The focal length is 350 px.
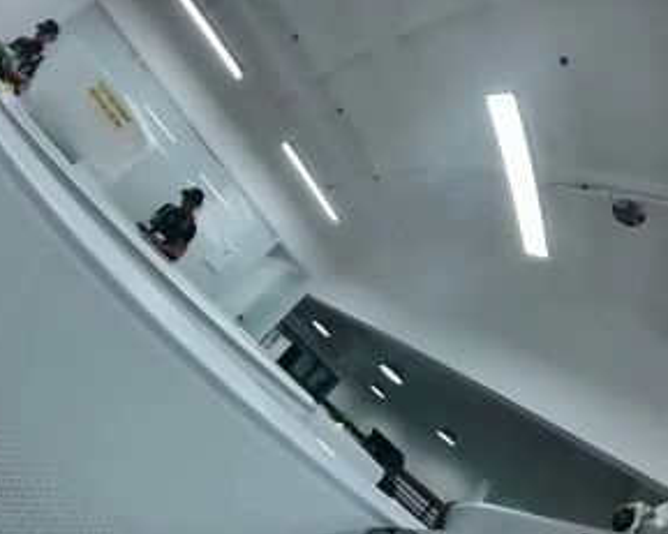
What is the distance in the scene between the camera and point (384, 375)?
6123 mm

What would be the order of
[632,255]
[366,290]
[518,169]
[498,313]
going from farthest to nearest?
[366,290], [498,313], [632,255], [518,169]

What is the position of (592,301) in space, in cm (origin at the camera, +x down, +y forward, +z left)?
(23.2, 304.3, -265.7)

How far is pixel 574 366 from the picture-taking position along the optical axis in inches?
107.30

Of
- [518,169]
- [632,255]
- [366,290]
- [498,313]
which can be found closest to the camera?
[518,169]

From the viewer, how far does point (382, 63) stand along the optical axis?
141.65 inches

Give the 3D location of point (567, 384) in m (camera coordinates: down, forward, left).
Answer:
(1.001, 2.644, -2.150)

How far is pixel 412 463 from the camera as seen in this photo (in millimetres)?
5874

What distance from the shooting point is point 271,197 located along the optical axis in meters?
5.647

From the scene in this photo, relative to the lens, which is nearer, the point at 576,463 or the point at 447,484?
the point at 576,463

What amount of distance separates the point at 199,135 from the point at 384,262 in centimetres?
323.9

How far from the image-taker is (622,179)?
2.238m

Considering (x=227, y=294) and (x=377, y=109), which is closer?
(x=377, y=109)

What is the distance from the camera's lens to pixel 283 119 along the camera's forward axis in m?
5.557

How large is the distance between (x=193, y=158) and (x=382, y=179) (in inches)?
105.12

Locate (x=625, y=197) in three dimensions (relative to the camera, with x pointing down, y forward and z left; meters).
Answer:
(-0.494, 1.639, -1.615)

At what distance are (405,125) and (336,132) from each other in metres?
1.309

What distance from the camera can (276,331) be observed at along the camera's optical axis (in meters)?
6.007

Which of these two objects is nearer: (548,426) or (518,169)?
(518,169)

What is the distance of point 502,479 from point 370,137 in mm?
6354

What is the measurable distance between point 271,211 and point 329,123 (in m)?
1.594

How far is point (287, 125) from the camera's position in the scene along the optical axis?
5606 millimetres

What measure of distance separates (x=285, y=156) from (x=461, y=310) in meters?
3.631
